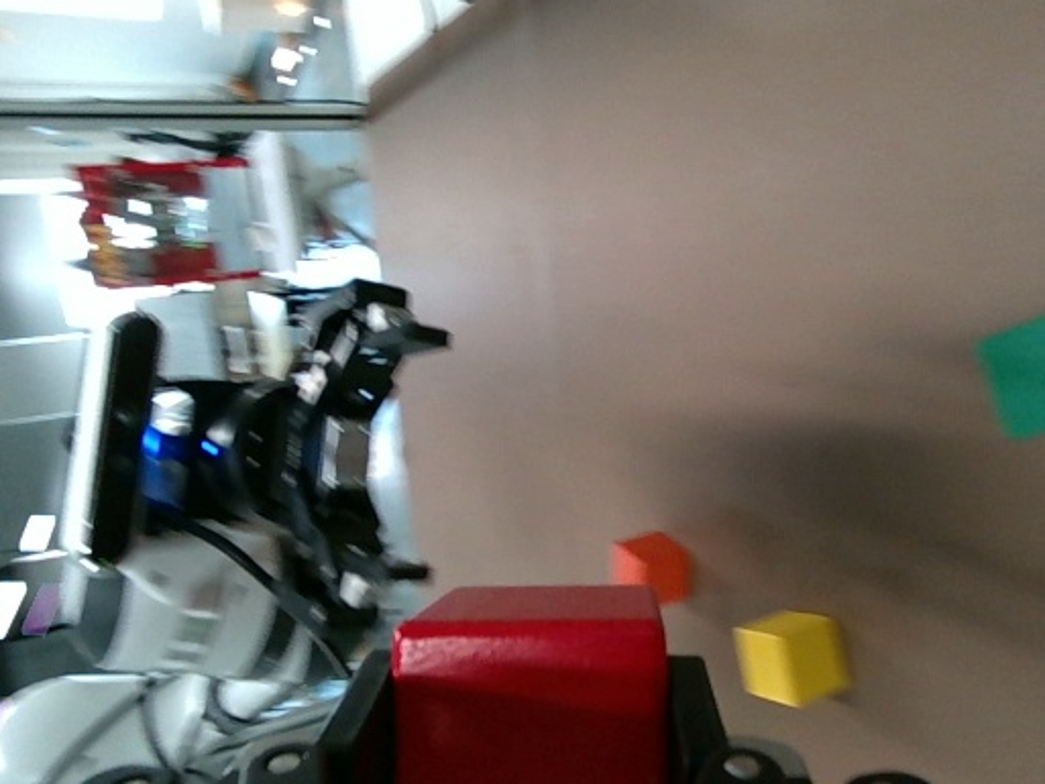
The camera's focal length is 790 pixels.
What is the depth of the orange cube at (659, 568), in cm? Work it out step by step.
Real size: about 7.6 cm
Endpoints: (612, 568), (695, 568)
Size in the image = 695 - 612 = 83 px
Distance from the camera = focal length * real size / size in the image = 790 * 7.6 / 83 = 72.3 cm
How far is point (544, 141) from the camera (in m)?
0.832
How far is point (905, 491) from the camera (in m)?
0.483
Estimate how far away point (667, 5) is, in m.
0.611
